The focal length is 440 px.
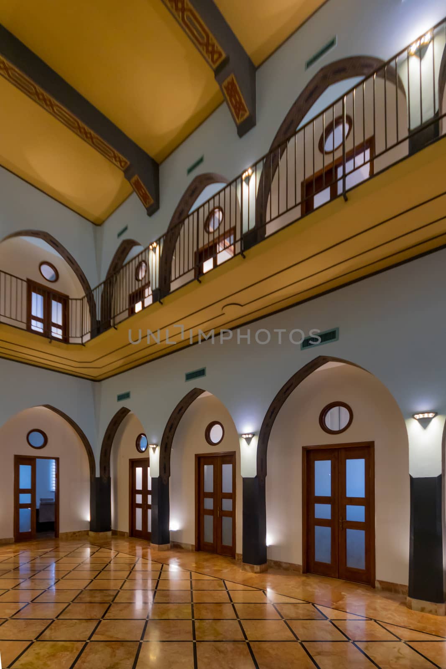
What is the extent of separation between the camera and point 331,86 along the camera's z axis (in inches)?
276

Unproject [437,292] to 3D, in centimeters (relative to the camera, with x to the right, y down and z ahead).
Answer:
(274, -53, 560)

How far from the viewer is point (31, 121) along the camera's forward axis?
9359 mm

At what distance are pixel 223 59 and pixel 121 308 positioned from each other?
6.74 metres

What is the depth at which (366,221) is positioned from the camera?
17.2ft

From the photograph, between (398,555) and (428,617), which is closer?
(428,617)

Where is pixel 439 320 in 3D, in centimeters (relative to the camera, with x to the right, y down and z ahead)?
(274, -18, 554)

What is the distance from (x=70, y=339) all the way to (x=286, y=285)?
300 inches

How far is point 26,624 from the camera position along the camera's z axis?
5137 millimetres

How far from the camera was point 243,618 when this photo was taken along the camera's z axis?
17.3ft

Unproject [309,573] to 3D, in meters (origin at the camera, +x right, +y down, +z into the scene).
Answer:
(1.44, 4.00, 7.35)

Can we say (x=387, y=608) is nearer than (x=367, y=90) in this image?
Yes

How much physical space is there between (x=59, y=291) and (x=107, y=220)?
93.6 inches

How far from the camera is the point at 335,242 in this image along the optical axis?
18.6 ft

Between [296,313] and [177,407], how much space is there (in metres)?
3.77

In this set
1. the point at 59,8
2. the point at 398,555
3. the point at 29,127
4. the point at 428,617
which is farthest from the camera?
the point at 29,127

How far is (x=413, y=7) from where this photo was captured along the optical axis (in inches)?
217

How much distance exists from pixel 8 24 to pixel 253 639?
10.2 m

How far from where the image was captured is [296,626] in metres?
5.02

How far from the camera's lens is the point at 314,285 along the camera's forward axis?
22.4 ft

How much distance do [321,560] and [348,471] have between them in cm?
159

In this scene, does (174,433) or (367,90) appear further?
(174,433)

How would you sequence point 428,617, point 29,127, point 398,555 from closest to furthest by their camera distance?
1. point 428,617
2. point 398,555
3. point 29,127
